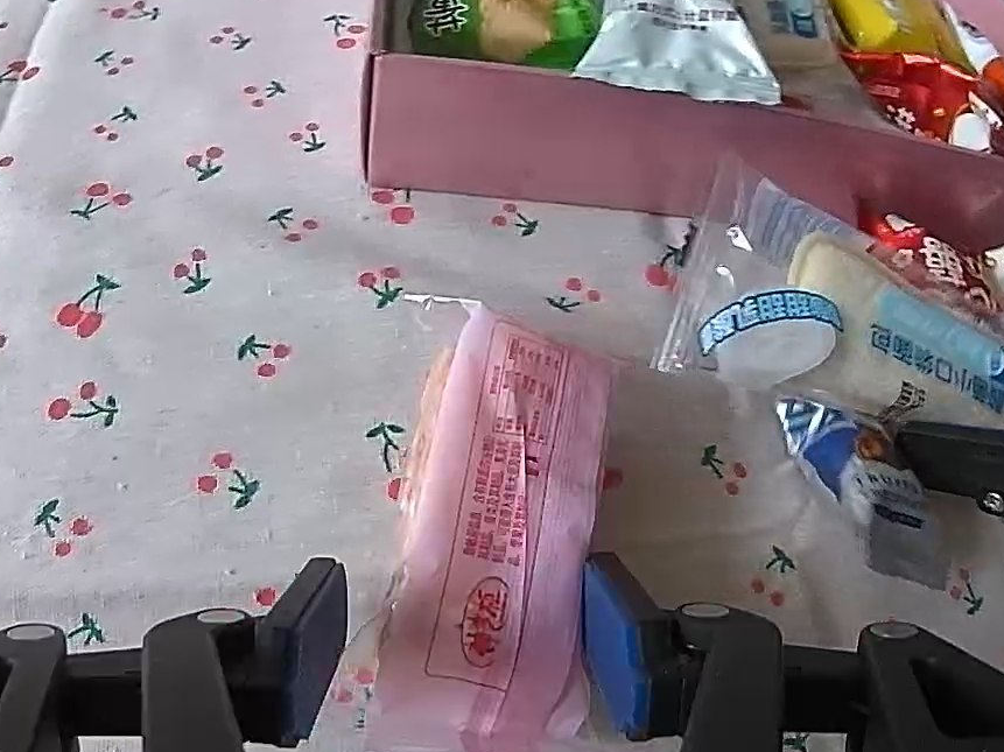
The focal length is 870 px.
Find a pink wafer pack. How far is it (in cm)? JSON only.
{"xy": [508, 515], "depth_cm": 14.9}
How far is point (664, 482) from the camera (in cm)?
19.2
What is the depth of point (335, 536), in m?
0.177
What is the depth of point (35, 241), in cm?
20.9
